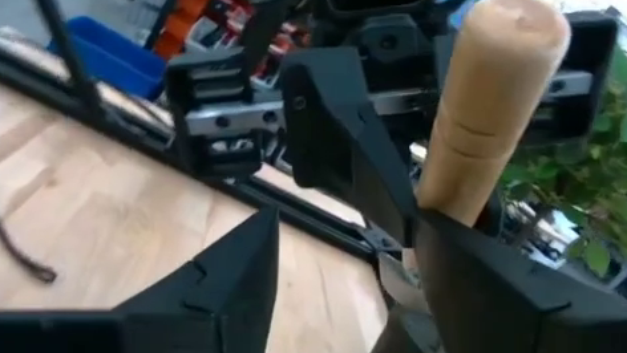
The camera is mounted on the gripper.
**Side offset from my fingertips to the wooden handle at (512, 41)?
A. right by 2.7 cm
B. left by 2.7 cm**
A. right by 2.7 cm

